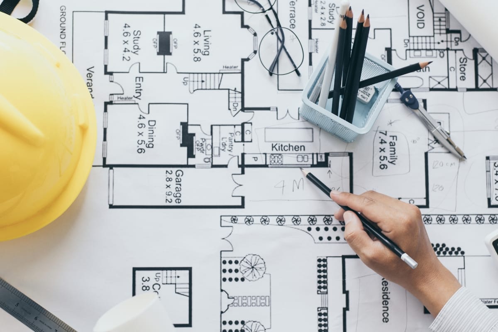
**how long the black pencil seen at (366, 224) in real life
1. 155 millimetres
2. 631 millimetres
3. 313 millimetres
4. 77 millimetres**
1.

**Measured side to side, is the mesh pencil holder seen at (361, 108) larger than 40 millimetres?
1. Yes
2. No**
1.

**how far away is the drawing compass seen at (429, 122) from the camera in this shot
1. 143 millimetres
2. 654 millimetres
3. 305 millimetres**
2.

